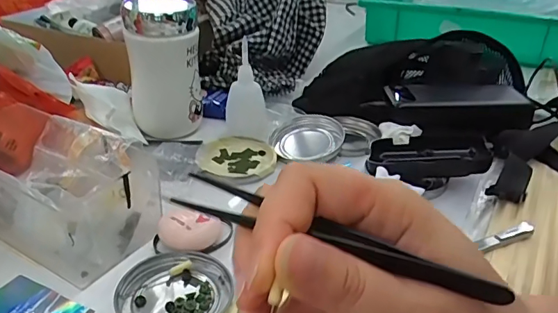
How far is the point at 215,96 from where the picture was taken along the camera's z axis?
59.3cm

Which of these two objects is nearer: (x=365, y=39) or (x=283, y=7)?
(x=283, y=7)

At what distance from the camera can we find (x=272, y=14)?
62.5 cm

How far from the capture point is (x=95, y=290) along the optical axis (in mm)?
329

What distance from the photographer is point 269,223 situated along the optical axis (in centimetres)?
15.4

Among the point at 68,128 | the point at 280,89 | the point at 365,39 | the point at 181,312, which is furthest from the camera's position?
the point at 365,39

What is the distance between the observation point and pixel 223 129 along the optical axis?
549mm

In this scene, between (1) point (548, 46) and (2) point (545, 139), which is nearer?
(2) point (545, 139)

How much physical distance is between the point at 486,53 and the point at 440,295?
1.772ft

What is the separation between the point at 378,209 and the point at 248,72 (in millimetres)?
348

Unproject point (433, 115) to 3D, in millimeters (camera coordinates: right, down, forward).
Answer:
(169, -44, 522)

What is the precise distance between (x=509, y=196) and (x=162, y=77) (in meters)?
0.352

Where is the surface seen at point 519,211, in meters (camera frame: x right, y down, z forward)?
(0.210, 0.048, 0.417)

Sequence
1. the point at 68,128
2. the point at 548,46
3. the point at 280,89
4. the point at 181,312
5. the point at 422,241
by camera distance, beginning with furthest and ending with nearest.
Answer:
the point at 548,46
the point at 280,89
the point at 68,128
the point at 181,312
the point at 422,241

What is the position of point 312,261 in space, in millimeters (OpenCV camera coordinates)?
(10, 33, 145)

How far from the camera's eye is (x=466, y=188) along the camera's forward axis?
1.492 feet

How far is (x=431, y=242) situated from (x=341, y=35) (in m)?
0.988

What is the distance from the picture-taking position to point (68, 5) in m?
0.711

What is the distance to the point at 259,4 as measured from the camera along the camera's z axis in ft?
2.129

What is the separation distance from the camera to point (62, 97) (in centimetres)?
48.1

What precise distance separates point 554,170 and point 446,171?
0.125 m

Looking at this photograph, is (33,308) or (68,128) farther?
(68,128)

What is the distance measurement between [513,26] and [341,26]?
18.20 inches
